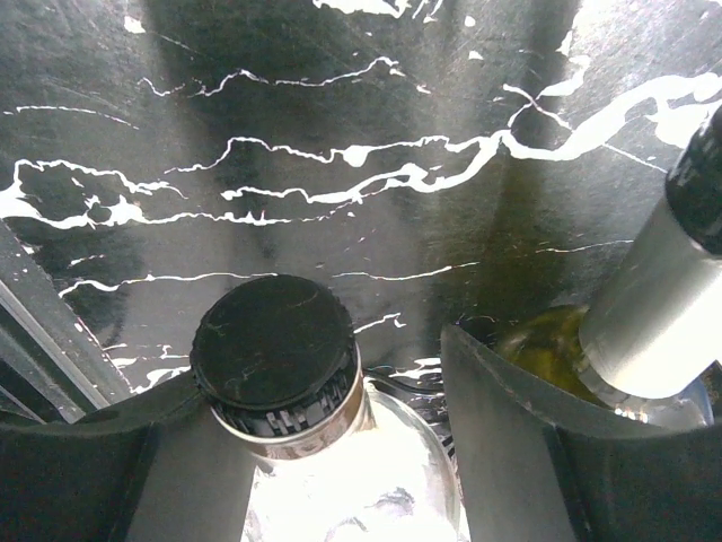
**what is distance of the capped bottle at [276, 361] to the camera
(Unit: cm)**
Depth: 9.2 centimeters.

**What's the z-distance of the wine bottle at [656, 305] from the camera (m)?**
Roughly 0.089 meters from the viewpoint.

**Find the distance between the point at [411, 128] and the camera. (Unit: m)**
About 0.121 meters from the camera.

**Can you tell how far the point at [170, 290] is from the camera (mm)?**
The depth is 157 millimeters.

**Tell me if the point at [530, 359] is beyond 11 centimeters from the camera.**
Yes.

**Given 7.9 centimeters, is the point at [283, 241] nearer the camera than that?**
No.

